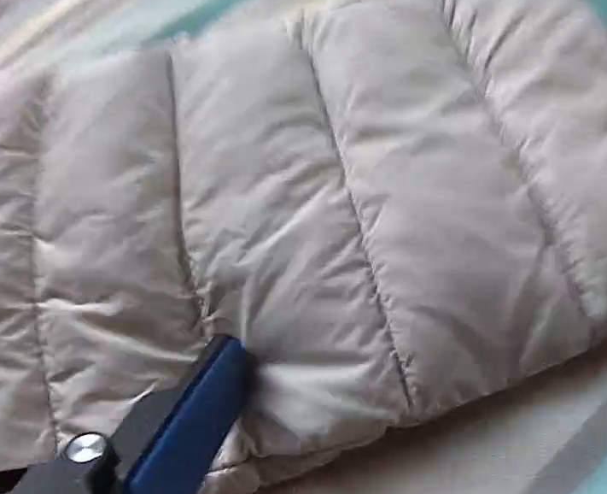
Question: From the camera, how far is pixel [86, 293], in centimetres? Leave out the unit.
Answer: 14.3

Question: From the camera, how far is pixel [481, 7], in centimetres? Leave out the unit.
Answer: 17.0

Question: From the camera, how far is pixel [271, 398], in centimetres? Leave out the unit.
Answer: 12.3

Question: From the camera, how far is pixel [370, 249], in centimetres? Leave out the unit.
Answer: 13.3

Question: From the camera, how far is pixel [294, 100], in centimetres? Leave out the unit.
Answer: 16.0

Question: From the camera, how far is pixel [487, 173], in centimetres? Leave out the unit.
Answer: 13.6

